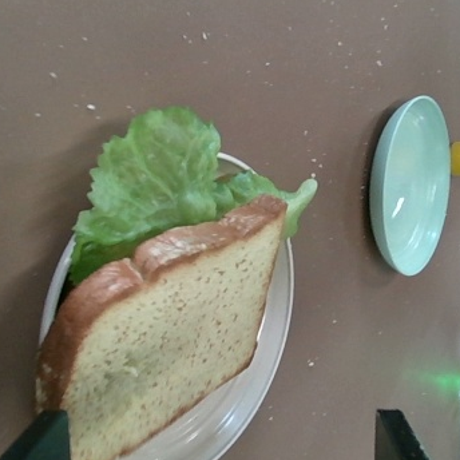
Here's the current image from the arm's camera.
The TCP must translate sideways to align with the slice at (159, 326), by 1.3in to the left.
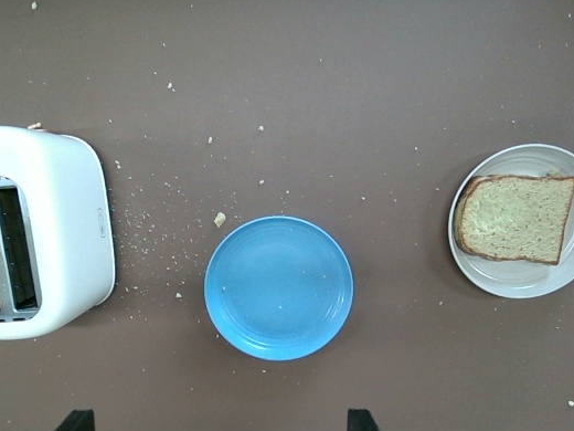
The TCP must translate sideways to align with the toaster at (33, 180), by 8.1in to the left.
